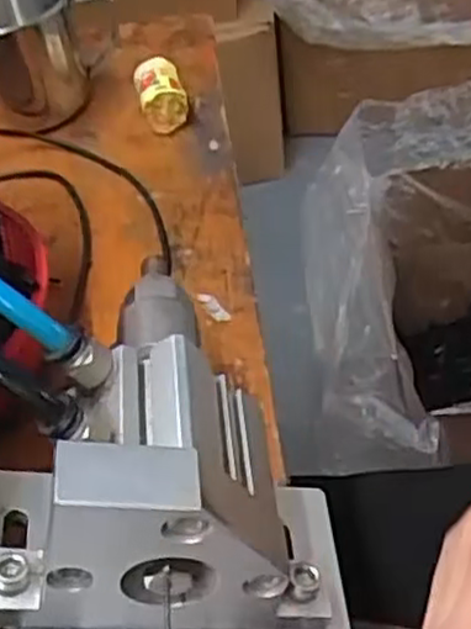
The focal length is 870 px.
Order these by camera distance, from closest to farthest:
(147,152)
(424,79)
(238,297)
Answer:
(238,297)
(147,152)
(424,79)

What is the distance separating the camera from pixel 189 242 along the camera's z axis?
0.432 metres

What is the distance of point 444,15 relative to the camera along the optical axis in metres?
1.448

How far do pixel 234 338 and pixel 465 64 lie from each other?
1.296 meters

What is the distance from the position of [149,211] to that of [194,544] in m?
0.252

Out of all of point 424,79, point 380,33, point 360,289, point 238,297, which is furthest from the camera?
point 424,79

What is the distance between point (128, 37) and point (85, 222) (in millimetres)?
178

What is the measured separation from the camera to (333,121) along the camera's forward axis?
184.7 cm

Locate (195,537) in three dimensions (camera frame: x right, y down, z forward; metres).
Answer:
(-0.011, 0.059, 0.224)

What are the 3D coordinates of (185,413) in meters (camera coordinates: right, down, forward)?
(-0.014, 0.028, 0.243)

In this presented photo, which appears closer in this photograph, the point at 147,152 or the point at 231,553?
the point at 231,553

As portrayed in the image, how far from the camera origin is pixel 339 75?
1603 mm

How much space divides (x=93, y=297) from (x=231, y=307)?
0.221 ft

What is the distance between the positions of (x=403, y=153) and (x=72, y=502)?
31.37 inches

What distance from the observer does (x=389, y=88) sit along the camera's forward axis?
1.625m

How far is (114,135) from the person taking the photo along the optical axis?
19.96 inches

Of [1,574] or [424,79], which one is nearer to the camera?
[1,574]

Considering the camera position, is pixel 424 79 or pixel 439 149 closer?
pixel 439 149

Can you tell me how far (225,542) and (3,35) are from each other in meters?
0.337

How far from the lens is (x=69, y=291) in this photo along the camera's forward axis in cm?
42.1

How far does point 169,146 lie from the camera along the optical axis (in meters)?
0.491

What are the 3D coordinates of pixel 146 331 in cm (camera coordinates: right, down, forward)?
(-3.0, 0.6, 29.2)

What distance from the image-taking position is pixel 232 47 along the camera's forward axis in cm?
152.3
